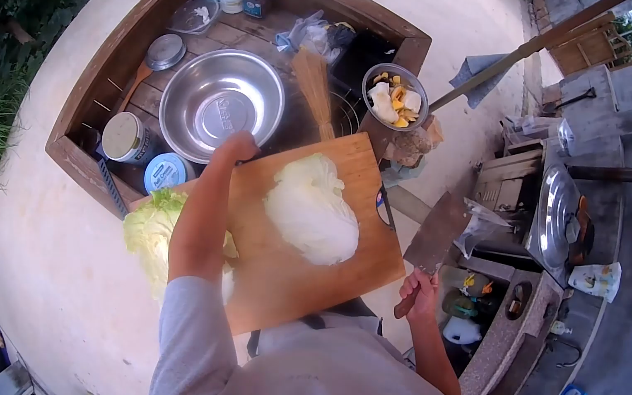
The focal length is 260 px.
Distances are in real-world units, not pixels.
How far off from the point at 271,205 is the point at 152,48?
812mm

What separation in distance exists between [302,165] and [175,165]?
1.058ft

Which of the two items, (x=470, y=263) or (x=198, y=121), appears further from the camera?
(x=470, y=263)

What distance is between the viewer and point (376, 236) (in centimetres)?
58.0

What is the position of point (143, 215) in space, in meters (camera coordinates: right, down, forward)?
(-0.324, 0.034, 0.398)

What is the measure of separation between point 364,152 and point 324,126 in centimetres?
16.3

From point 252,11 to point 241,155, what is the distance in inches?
26.82

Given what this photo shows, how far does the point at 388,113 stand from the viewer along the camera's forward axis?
0.570 metres

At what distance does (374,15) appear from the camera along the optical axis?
648mm

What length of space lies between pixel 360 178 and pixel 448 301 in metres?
1.705

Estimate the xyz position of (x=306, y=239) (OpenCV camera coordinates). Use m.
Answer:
(-0.019, 0.082, 0.488)

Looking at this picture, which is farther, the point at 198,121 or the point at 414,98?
the point at 198,121

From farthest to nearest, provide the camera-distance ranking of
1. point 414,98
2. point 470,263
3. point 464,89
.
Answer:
point 470,263 → point 464,89 → point 414,98

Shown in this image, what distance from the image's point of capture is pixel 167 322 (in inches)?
8.48

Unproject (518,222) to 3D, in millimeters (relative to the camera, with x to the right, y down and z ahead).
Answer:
(1123, 144, 1086)

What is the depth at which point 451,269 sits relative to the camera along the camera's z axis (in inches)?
59.35

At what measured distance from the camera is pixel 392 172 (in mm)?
1215

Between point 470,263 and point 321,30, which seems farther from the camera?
point 470,263

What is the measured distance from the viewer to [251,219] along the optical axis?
1.748ft

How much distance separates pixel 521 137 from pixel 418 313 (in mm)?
1922

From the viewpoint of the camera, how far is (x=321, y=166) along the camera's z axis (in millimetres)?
512

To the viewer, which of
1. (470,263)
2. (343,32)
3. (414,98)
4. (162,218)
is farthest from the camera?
(470,263)

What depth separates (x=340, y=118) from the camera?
2.460 feet
